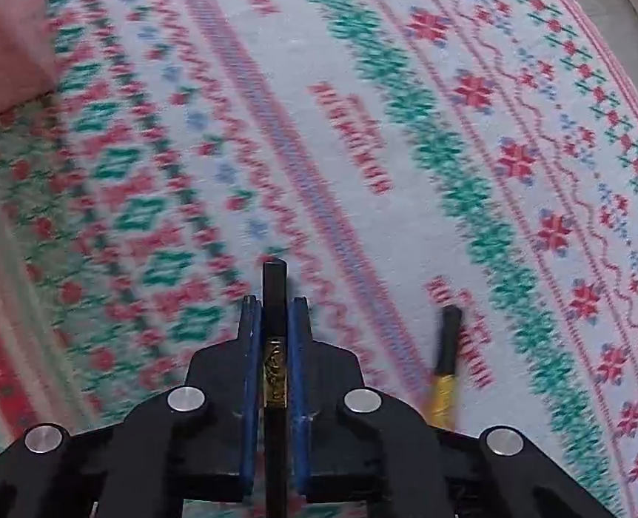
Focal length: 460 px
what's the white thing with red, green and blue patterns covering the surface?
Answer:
a patterned cloth
Would the surface at (531, 263) be farther from the viewpoint than the surface at (336, 493)? True or false?
Answer:
True.
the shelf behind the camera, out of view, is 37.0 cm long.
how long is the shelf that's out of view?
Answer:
the shelf is 37.0 cm long.
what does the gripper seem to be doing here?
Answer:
gripping a slim item to move it
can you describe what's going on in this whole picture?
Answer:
a black gripper with blue pads on its jaws is holding a slim black item with a gold band above a white cloth patterned in red, green and blue. another black and gold item is just to the right of the gripper. something pink pokes in at the top left corner.
I want the one farther from the camera, the patterned cloth at (425, 29) or the surface at (260, 309). Reply in plain English.
Answer:
In terms of distance to the camera, between the patterned cloth at (425, 29) and the surface at (260, 309) the larger belongs to the patterned cloth at (425, 29).
If you stretched a string from the surface at (336, 493) straight to the patterned cloth at (425, 29), how long would it be? Reply in plain English.
Answer:
distance from the surface at (336, 493) to the patterned cloth at (425, 29) is roughly 147 millimeters
